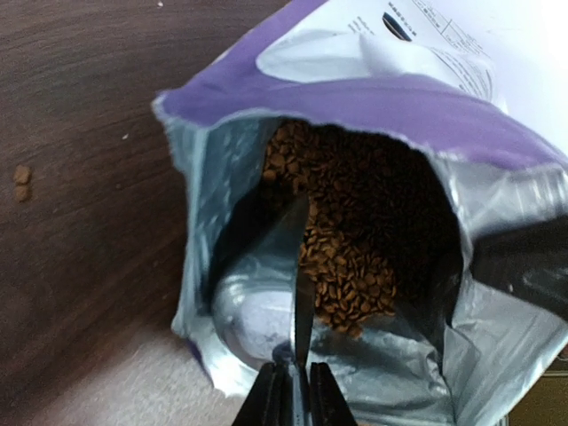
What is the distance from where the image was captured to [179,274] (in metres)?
0.151

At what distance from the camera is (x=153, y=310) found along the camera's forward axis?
0.138m

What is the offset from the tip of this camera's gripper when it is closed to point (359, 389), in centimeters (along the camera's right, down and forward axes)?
(3.4, 3.4, 4.4)

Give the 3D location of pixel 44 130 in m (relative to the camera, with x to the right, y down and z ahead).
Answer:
(-0.127, -0.047, 0.112)

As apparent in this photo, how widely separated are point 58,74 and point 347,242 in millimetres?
208

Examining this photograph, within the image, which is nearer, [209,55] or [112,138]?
[112,138]

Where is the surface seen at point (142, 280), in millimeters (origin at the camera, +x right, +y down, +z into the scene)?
(-76, 30, 138)

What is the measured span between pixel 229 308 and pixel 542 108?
26.58 inches

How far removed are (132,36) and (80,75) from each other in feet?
0.151

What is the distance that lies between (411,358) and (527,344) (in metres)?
0.078

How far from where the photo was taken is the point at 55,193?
11.5 cm

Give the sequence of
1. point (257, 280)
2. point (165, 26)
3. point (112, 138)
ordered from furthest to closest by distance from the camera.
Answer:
point (165, 26), point (112, 138), point (257, 280)

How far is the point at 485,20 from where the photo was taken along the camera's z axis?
16.62 inches

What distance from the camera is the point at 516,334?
9.3 centimetres

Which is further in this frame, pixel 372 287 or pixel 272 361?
pixel 372 287

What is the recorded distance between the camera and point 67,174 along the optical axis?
119mm

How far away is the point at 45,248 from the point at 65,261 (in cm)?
1.2

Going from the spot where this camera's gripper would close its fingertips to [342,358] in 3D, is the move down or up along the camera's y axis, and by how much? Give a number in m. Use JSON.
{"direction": "down", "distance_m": 0.023}

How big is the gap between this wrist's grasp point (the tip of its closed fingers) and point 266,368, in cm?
1.8

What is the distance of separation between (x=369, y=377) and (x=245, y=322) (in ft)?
0.296

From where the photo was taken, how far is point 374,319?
0.179m

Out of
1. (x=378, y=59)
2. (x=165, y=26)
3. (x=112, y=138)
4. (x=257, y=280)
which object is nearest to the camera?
(x=378, y=59)

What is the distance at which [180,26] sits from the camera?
0.172m

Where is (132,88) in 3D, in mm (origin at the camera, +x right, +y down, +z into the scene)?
(-94, -79, 147)

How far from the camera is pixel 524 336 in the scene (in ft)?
0.293

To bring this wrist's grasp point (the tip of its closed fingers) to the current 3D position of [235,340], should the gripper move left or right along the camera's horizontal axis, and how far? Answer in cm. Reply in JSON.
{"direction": "left", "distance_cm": 2.0}

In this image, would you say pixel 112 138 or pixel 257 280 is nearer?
pixel 257 280
